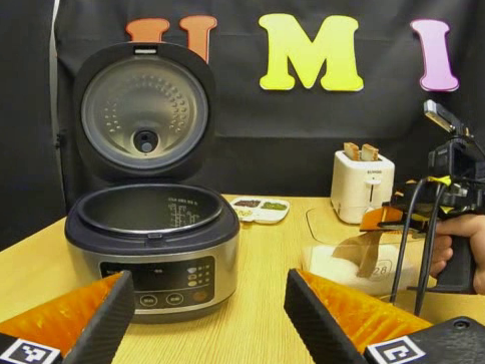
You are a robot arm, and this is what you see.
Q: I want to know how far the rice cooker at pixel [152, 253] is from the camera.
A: approx. 31.7 centimetres
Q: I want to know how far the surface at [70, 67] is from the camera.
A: approx. 94.3 centimetres
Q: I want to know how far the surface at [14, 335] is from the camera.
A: approx. 7.8 centimetres
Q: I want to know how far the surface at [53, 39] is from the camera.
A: approx. 92.7 centimetres
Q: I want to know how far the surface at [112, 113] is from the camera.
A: approx. 46.7 centimetres
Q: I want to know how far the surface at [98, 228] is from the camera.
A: approx. 33.5 centimetres
